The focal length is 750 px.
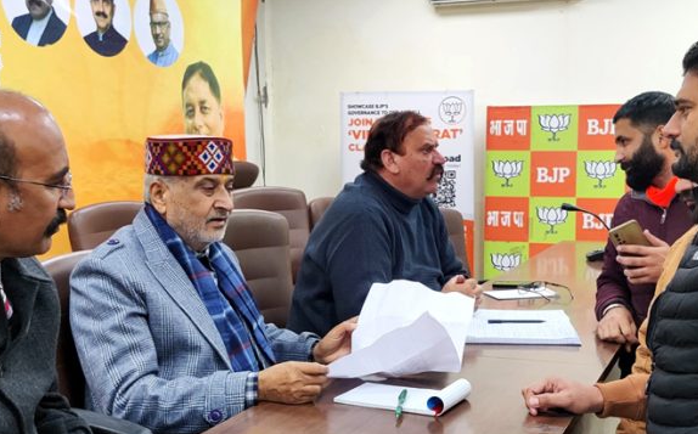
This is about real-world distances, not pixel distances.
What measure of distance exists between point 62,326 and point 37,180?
1.98ft

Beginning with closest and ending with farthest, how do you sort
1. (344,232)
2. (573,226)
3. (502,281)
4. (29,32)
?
(344,232)
(502,281)
(29,32)
(573,226)

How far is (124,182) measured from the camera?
4.13 metres

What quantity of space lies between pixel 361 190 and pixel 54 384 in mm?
1275

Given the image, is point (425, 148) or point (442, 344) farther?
point (425, 148)

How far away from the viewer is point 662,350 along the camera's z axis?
131 cm

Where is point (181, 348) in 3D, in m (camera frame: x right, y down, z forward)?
(-0.39, 0.30, 1.75)

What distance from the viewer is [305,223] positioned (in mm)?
4122

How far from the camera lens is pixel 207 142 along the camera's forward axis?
6.47 ft

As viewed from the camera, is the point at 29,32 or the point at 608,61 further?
the point at 608,61

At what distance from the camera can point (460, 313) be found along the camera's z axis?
1791 mm

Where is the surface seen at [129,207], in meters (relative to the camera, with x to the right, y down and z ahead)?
(-0.91, -0.04, 3.14)

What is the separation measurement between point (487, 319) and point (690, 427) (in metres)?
0.96

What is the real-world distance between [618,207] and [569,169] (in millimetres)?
3113

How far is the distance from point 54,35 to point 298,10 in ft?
10.4

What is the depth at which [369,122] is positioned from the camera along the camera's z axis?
600 centimetres

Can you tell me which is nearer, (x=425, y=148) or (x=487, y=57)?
(x=425, y=148)

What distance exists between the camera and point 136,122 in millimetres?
4273

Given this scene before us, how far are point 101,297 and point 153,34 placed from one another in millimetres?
3012

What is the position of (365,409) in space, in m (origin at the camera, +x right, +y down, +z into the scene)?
(0.03, 0.38, 1.48)

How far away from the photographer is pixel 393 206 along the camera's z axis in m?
2.64

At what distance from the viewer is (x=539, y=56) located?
5846 millimetres

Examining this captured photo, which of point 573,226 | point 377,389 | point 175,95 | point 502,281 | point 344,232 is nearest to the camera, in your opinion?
point 377,389
